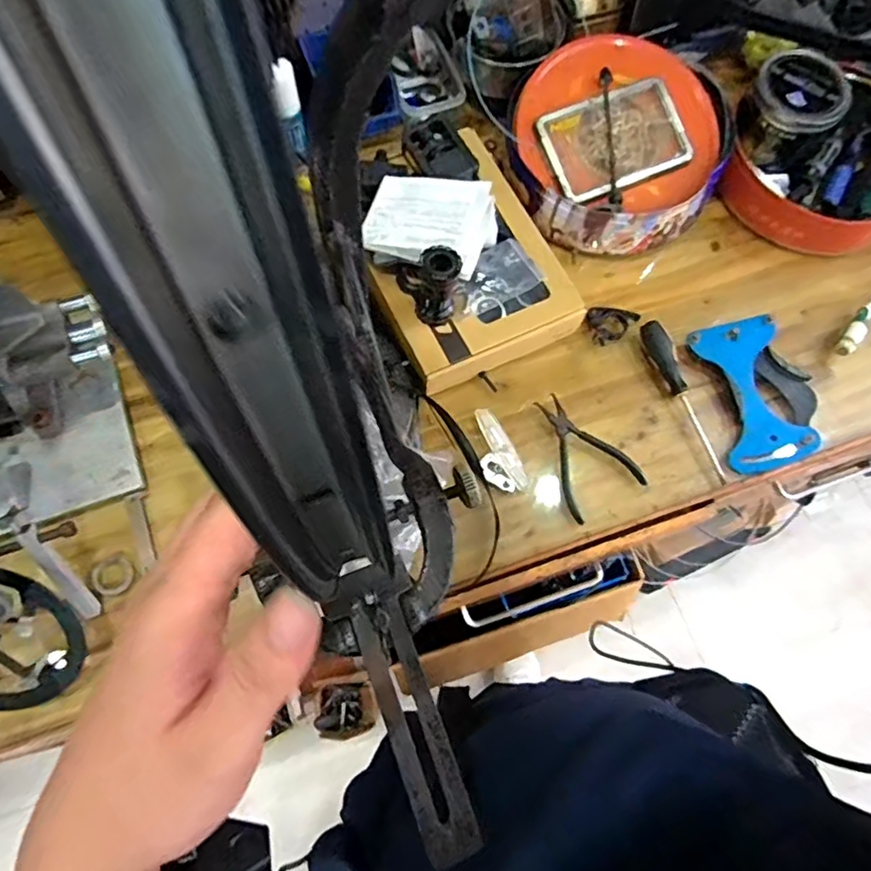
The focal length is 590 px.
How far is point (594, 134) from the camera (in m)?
0.735
